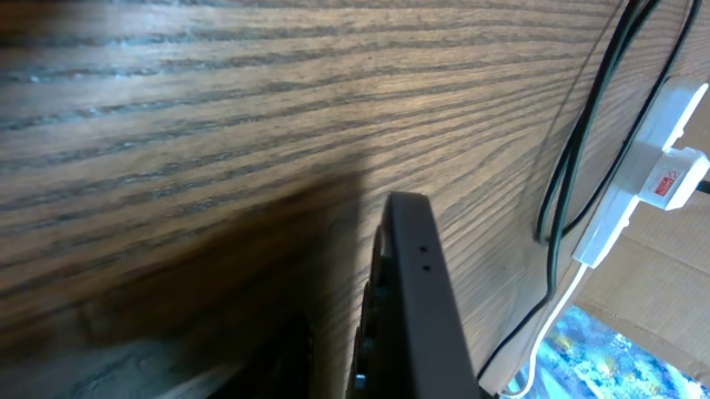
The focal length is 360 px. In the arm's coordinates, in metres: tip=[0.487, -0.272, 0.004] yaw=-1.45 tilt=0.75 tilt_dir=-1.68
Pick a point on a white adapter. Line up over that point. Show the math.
White adapter: at (661, 171)
Spot straight below the gripper: (329, 305)
Gap right in the image ≈ 0.358 m
Gap up in the image ≈ -0.079 m (measured in the arm's xy plane; from this camera angle, the point appears above the landing spot)
Image right, in the arm's axes = (cos(yaw), sin(yaw)) = (cos(-1.45), sin(-1.45)) = (0.121, -0.993)
Image up, in the arm's axes = (-sin(yaw), cos(yaw)) = (0.993, 0.121)
Move = gap right × image right + gap up × image up = 0.358 × (0.121, -0.993) + (-0.079) × (0.993, 0.121) = (-0.035, -0.365) m
New position = tip + move = (0.487, -0.272) + (-0.035, -0.365) = (0.452, -0.637) m
Length of the move = √((-0.035)² + (-0.365)²) = 0.367 m
Lined up to begin with (within 0.02 m)? 0.367 ≥ 0.02, so no
